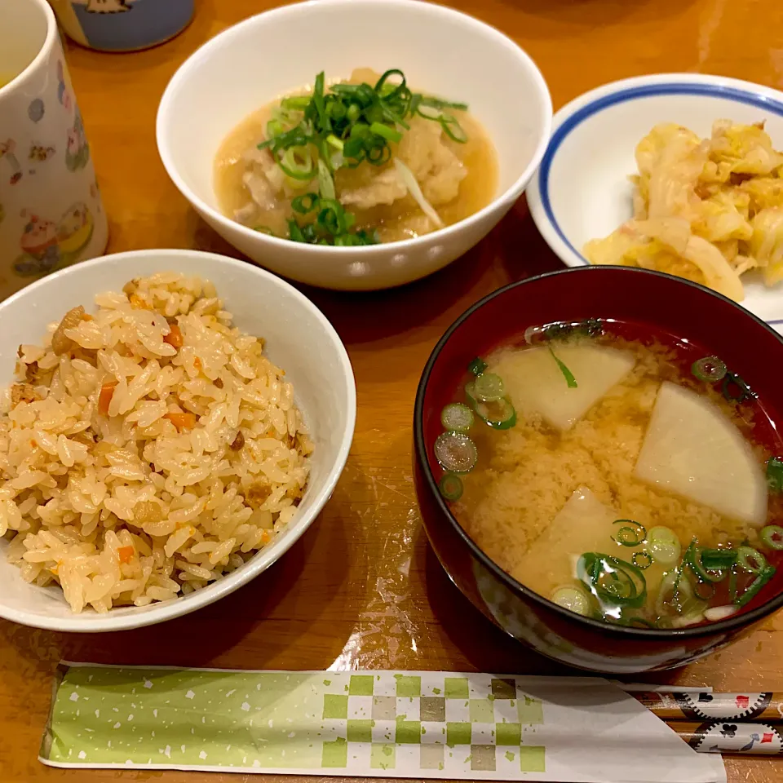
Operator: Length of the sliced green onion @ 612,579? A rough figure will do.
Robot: About 2 centimetres.
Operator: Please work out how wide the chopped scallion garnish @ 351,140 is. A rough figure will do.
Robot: I'd estimate 6 centimetres.
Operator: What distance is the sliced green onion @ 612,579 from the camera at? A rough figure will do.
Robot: Close to 28 centimetres.
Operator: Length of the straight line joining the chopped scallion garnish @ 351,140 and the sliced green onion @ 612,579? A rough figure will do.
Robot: The distance is about 17 centimetres.
